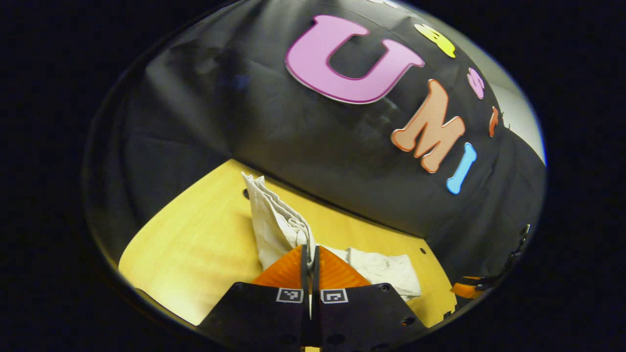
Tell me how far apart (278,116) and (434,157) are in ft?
1.706

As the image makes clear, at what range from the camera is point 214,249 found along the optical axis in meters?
0.210

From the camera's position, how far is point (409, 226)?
0.578 meters

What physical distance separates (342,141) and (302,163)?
5.20 inches

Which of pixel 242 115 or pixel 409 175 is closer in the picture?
pixel 242 115

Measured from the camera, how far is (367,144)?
15.71 inches

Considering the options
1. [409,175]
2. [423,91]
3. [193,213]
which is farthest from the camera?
[409,175]

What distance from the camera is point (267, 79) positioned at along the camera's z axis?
0.962ft

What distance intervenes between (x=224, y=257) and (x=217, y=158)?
0.361 metres

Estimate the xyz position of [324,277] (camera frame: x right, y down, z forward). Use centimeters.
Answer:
(0.8, 7.3, 8.3)

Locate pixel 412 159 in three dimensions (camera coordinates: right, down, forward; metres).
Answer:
(0.319, -0.073, 0.422)

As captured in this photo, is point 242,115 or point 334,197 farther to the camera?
point 334,197

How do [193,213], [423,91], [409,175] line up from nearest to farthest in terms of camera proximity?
[193,213] < [423,91] < [409,175]

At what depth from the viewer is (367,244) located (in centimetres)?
43.3

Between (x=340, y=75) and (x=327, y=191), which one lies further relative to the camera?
(x=327, y=191)

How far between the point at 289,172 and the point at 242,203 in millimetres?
178

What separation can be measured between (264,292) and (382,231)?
606 millimetres

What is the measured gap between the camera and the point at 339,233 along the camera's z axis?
0.434 metres

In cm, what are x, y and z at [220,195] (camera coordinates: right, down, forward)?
(-22.8, 4.5, 33.8)

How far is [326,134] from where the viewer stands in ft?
1.264

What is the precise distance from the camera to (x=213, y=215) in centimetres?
27.3

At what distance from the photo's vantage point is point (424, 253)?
20.71 inches

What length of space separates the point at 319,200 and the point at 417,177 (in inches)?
14.59
